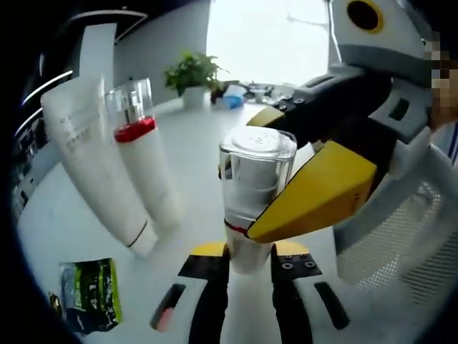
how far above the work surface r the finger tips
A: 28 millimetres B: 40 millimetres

B

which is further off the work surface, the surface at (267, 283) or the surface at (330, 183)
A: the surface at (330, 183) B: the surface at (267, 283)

A

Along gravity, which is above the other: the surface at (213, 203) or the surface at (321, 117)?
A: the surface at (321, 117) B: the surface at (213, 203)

A

